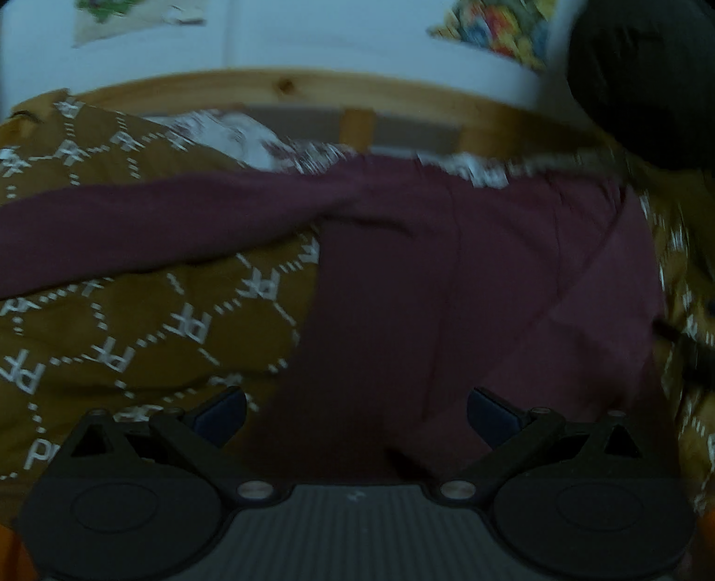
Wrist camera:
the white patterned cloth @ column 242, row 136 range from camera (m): 0.458
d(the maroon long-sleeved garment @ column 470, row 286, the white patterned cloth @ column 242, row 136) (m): 0.384
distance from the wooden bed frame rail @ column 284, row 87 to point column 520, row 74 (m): 0.431
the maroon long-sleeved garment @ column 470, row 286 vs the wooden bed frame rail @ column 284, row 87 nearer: maroon long-sleeved garment
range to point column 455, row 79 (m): 0.512
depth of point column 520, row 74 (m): 0.504
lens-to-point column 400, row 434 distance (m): 0.223
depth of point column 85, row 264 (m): 0.244
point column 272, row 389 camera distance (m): 0.238
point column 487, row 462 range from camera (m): 0.067
